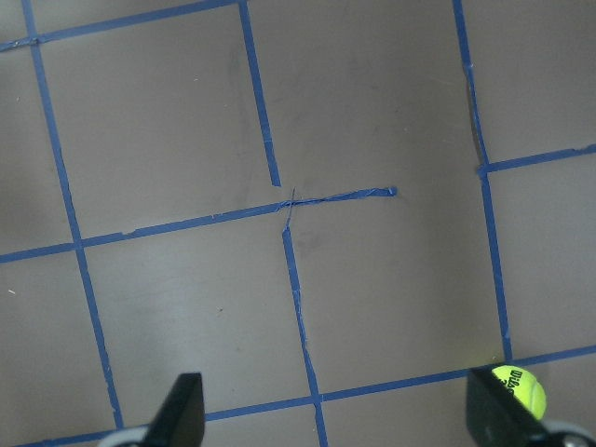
Query: The gripper tips — how far from the tennis ball? (Unit: millimetres) Tell me briefly.
Result: Roughly 410 millimetres.
